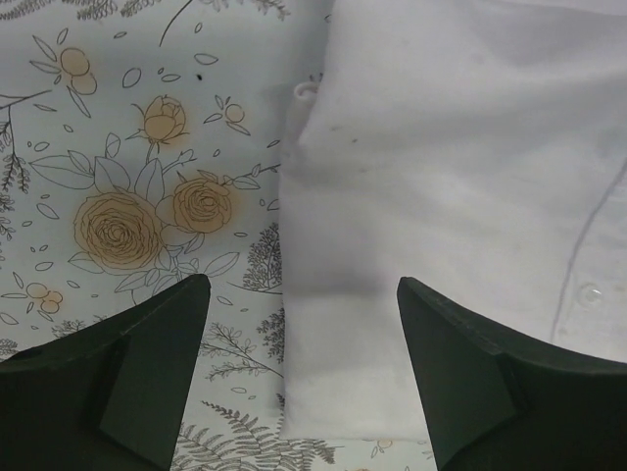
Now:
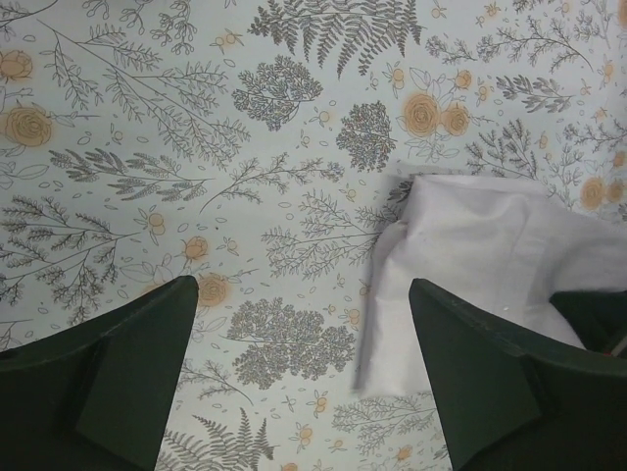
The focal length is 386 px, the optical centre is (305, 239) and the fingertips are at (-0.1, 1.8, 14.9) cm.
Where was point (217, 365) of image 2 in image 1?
[233, 331]
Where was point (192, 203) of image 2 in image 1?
[141, 23]
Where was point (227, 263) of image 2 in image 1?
[229, 151]
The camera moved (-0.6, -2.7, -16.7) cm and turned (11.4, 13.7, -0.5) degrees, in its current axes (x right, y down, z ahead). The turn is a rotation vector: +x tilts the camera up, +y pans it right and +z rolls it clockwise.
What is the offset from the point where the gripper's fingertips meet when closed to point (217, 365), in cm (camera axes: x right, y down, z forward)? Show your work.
In image 1: (233, 331)
Lens distortion: small
Without the rotation = (233, 331) rotated by (-11.4, -13.7, 0.5) degrees = (120, 428)
Shift in x = 120 − 217 = -97 px
Pixels from centre = 120 − 305 = -185 px
Depth = (focal length × move right − pixels from centre × move ahead) ÷ shift = (386 × (-0.6) − (-185) × (-16.7)) ÷ (-97) = (-231.6 − 3089.5) ÷ (-97) = -3321.1 ÷ (-97) = 34.2 cm
Right of the camera = (x − centre x) × depth ÷ focal length = (217 − 305) × 34.2 ÷ 386 = -7.8 cm
Down from the camera = (y − centre y) × depth ÷ focal length = (365 − 239) × 34.2 ÷ 386 = 11.2 cm
From the fingertips = (right, down, depth) − fingertips = (-7.8, 11.2, 34.2) − (-0.1, 1.8, 14.9) = (-7.7, 9.4, 19.3) cm
If I closed now, would that point be between the fingertips? no
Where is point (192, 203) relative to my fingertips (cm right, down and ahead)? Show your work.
In image 1: (141, 23)
Lens distortion: small
Without the rotation = (141, 23) rotated by (-11.4, -13.7, 0.5) degrees = (41, 92)
Shift in x = 41 − 192 = -151 px
Pixels from centre = 41 − 305 = -264 px
Depth = (focal length × move right − pixels from centre × move ahead) ÷ shift = (386 × (-0.6) − (-264) × (-16.7)) ÷ (-151) = (-231.6 − 4408.8) ÷ (-151) = -4640.4 ÷ (-151) = 30.7 cm
Right of the camera = (x − centre x) × depth ÷ focal length = (192 − 305) × 30.7 ÷ 386 = -9.0 cm
Down from the camera = (y − centre y) × depth ÷ focal length = (203 − 239) × 30.7 ÷ 386 = -2.9 cm
From the fingertips = (right, down, depth) − fingertips = (-9.0, -2.9, 30.7) − (-0.1, 1.8, 14.9) = (-8.9, -4.7, 15.8) cm
If I closed now, would that point be between the fingertips? no
